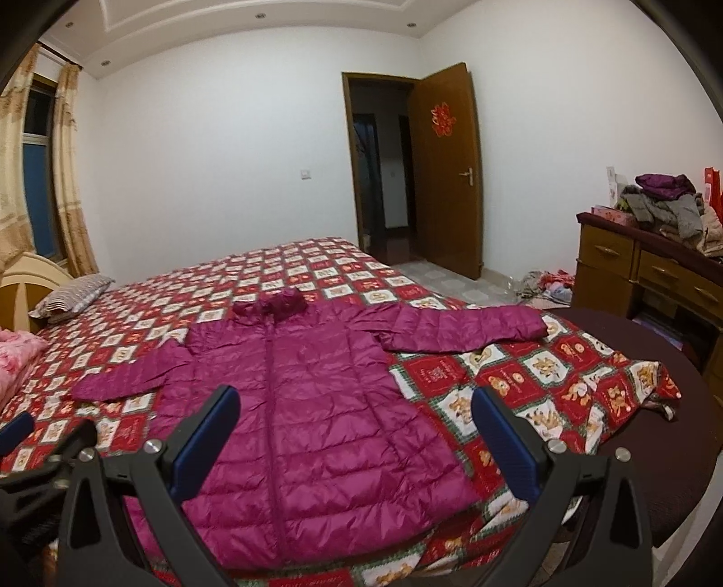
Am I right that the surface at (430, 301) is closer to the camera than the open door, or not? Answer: yes
